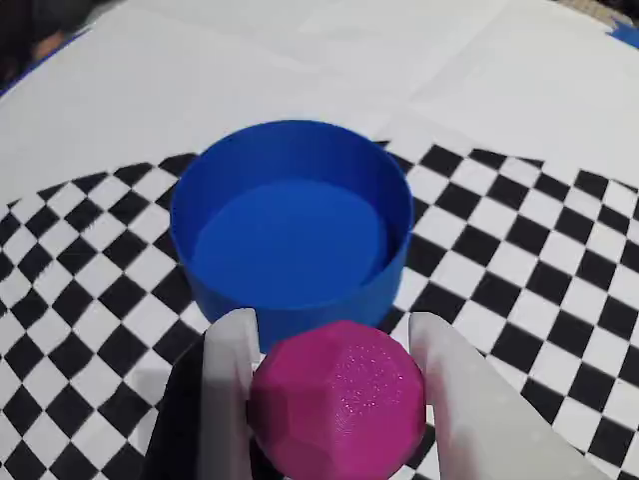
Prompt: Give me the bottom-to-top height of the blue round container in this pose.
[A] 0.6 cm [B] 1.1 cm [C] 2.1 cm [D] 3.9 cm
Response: D

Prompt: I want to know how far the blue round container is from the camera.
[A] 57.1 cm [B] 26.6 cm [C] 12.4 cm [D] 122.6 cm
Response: B

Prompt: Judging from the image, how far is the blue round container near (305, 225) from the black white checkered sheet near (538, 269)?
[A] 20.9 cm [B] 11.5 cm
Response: B

